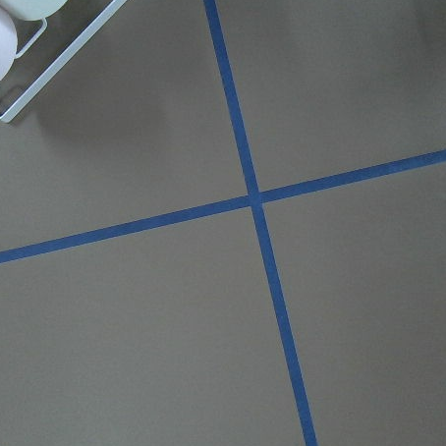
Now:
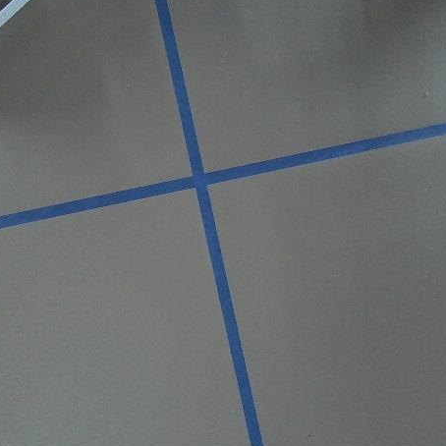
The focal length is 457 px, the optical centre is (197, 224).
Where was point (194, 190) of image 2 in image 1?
[249, 208]
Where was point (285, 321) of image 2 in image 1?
[341, 336]
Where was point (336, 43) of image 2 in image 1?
[390, 59]
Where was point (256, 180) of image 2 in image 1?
[311, 197]
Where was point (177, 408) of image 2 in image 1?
[235, 418]
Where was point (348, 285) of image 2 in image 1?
[405, 301]
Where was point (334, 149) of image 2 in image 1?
[390, 166]
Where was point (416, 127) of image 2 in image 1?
out of view
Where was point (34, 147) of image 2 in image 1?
[100, 171]
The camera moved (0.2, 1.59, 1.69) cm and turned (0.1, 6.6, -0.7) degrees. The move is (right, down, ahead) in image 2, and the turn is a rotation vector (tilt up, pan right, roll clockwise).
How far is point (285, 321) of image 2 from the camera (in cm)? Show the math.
In image 1: (341, 336)
Lens distortion: small
Without the rotation = (341, 336) rotated by (-0.1, -6.6, 0.7) degrees = (284, 335)
Parallax in y = 335 - 321 = 14 px
Pixels from centre = 335 - 224 = 111 px
Depth = (focal length · move down - pixels from centre · move ahead) / parallax = (457 · 1.59 - 111 · 1.69) / 14 = (726.63 - 187.59) / 14 = 539.04 / 14 = 38.5 cm
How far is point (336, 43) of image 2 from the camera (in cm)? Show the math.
In image 1: (390, 59)
Lens distortion: small
Without the rotation = (390, 59) rotated by (-0.1, -6.6, 0.7) degrees = (332, 69)
Parallax in y = 69 - 43 = 26 px
Pixels from centre = 69 - 224 = -155 px
Depth = (focal length · move down - pixels from centre · move ahead) / parallax = (457 · 1.59 - (-155) · 1.69) / 26 = (726.63 - (-261.95)) / 26 = 988.58 / 26 = 38.0 cm
